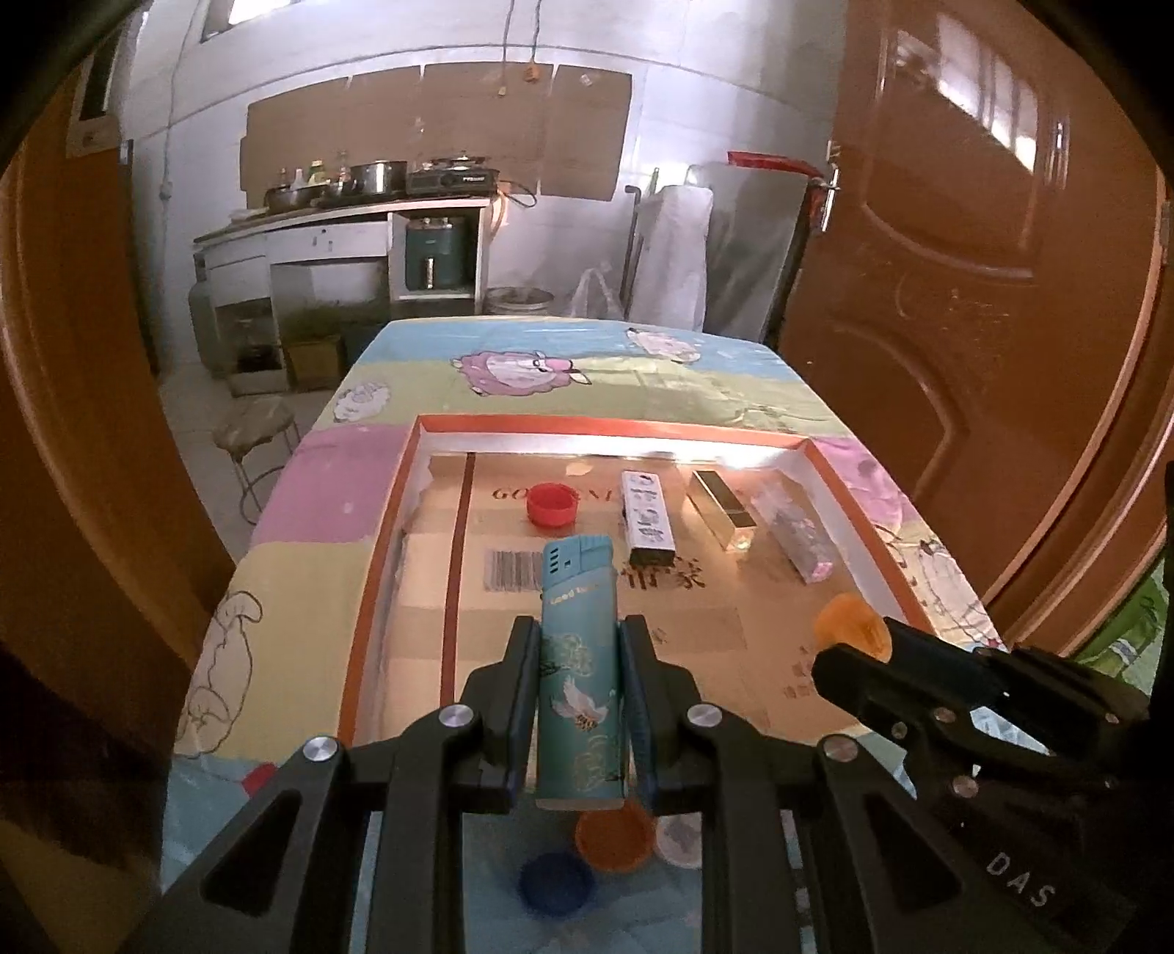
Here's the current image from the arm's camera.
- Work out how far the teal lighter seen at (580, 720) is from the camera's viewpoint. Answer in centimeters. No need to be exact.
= 10
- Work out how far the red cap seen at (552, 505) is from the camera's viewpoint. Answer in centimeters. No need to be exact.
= 26
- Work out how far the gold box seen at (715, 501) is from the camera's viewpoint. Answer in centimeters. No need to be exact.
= 27
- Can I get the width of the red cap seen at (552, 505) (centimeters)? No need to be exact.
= 3
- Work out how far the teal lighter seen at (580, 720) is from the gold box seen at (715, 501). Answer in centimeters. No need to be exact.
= 19
